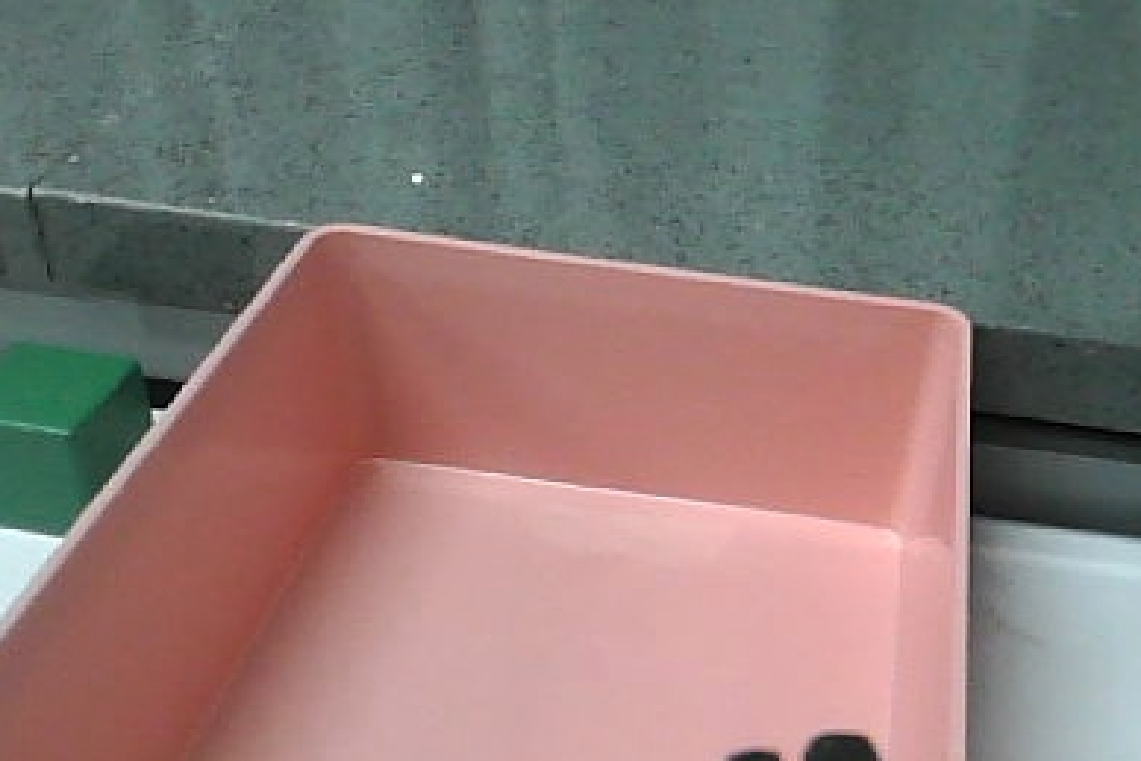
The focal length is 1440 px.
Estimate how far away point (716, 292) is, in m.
0.513
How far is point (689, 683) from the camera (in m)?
0.491
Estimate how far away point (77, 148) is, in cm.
55.7
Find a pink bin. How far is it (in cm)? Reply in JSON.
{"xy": [336, 750], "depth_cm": 45.4}
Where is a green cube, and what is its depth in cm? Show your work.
Position in the image: (42, 427)
Endpoints: (30, 527), (54, 349)
Apparent size = √((54 - 30)² + (527 - 349)²) = 180 px
Actual size ≈ 6.5 cm
Depth = focal length × actual size / apparent size = 1440 × 6.5 / 180 = 52.0 cm
